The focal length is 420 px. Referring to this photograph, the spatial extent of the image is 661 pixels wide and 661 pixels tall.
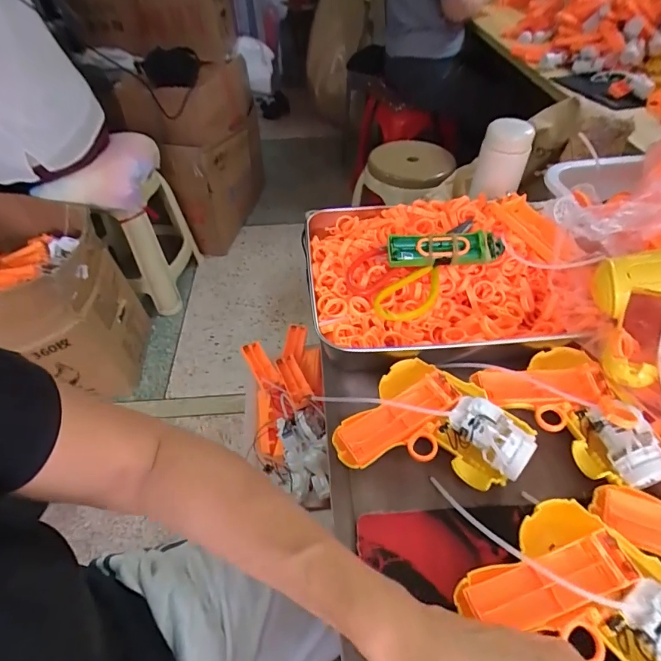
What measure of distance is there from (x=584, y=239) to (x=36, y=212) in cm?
137.0

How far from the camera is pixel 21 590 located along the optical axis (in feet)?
0.670

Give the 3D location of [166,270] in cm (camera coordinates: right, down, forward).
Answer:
(-56.0, -20.4, 142.5)

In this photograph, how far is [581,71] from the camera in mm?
1093

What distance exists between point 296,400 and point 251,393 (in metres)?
0.686

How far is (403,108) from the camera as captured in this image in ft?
5.199

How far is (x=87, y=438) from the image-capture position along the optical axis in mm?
239

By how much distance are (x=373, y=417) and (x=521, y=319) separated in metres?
0.206

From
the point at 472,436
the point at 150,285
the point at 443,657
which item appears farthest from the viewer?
the point at 150,285

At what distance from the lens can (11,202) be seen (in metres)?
1.186

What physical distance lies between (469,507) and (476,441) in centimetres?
5.3

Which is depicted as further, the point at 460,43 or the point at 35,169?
the point at 460,43

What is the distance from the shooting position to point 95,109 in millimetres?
1185

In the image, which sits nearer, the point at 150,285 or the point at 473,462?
the point at 473,462

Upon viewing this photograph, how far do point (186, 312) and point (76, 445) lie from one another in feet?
4.165

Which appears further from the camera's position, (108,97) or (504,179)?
(108,97)

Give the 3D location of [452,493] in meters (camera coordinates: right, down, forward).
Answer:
(0.101, 0.135, 0.348)

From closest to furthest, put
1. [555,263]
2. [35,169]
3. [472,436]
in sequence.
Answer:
[472,436], [555,263], [35,169]

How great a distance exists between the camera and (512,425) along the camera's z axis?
1.139ft

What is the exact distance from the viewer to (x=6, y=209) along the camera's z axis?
119.5 cm

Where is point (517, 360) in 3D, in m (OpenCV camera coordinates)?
(0.187, 0.030, 0.418)

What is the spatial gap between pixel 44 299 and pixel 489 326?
105.5 centimetres

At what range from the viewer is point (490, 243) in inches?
17.01
